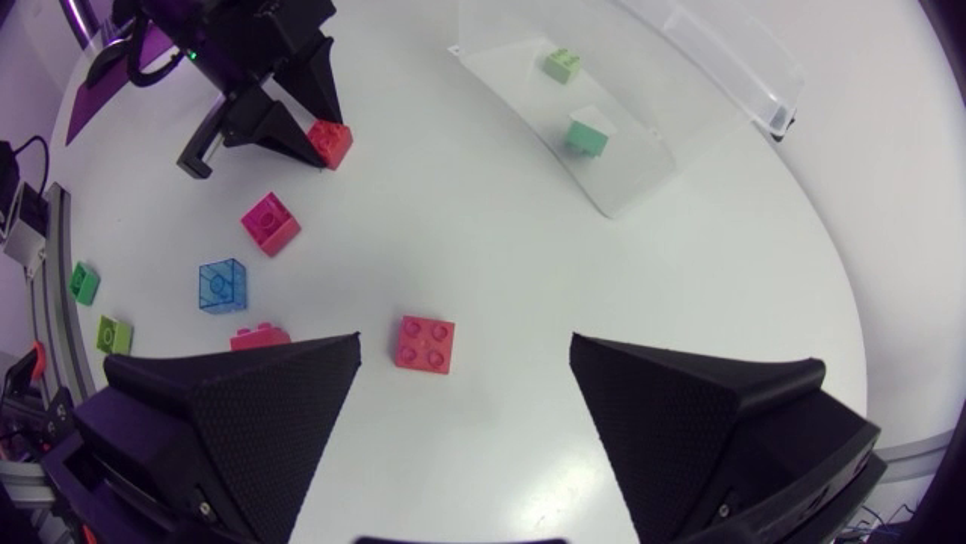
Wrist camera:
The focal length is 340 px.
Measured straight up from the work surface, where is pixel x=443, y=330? 1.9 centimetres.
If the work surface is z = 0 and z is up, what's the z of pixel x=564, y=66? 2.0 centimetres.
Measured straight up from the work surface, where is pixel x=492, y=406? 0.0 centimetres.
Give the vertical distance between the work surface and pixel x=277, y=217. 1.7 centimetres.
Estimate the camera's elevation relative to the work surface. 22.2 centimetres.
